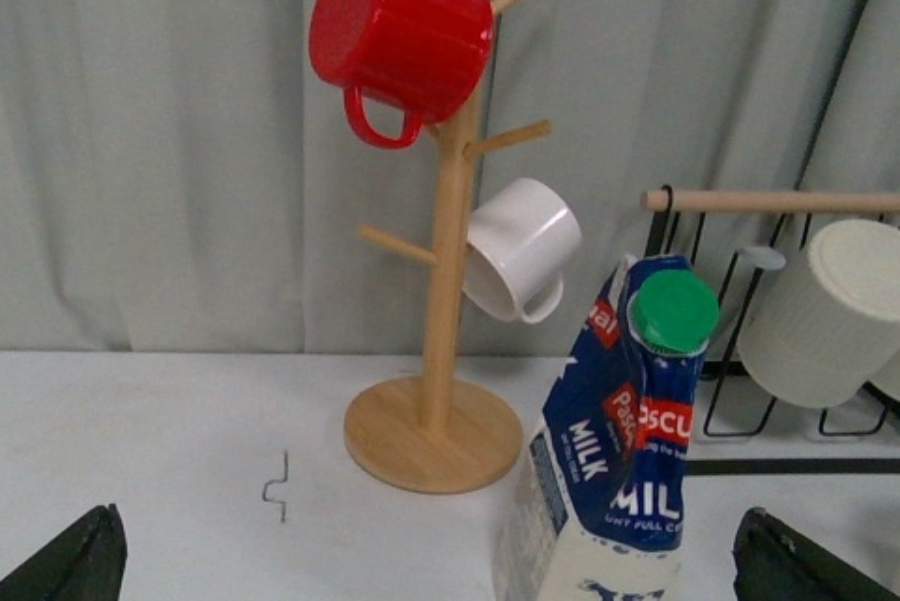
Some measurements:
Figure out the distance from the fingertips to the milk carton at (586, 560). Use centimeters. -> 23.9 centimeters
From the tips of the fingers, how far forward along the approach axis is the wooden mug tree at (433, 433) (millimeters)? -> 344 millimeters
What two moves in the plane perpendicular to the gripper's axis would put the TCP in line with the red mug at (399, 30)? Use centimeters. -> right: 1.6 centimeters and up: 2.7 centimeters
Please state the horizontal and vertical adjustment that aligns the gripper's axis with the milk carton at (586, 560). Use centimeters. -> right: 9.2 centimeters and down: 16.1 centimeters
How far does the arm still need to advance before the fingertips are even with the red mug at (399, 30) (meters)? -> 0.294 meters
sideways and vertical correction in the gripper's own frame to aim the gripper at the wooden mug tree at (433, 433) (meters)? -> right: 0.051 meters and down: 0.236 meters
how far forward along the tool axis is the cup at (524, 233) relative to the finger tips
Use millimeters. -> 358 millimeters
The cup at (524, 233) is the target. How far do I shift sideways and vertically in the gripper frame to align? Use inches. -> right: 4.0 inches and down: 3.7 inches
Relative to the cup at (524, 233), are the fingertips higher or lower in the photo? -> lower
